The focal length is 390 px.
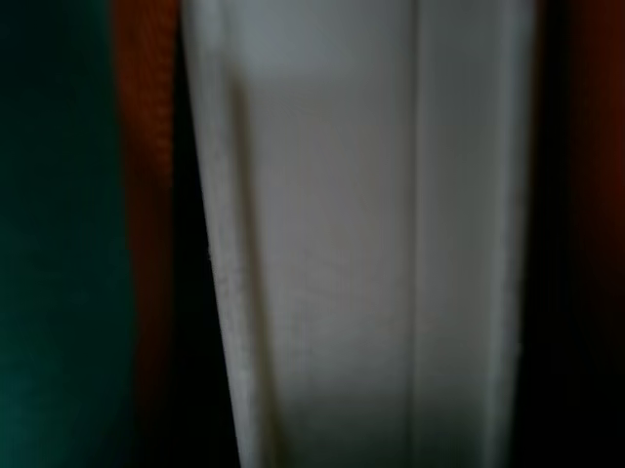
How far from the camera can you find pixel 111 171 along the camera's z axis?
0.06 meters

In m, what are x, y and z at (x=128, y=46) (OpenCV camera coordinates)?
(-0.026, -0.027, 0.055)

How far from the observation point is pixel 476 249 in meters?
0.06

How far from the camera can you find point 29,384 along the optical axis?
0.171 feet

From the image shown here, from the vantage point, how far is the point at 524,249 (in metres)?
0.07

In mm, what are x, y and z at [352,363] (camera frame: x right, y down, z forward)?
(6, 20, 61)

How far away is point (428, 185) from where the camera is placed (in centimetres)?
6.1

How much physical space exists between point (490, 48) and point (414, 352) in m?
0.05

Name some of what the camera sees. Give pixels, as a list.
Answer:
- white box [372,244]

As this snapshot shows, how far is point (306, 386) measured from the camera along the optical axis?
61mm

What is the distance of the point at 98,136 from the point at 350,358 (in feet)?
0.16

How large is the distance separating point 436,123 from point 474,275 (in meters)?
0.03

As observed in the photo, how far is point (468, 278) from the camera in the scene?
0.210 feet

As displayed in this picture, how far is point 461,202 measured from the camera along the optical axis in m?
0.06

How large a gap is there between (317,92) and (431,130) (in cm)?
1.9
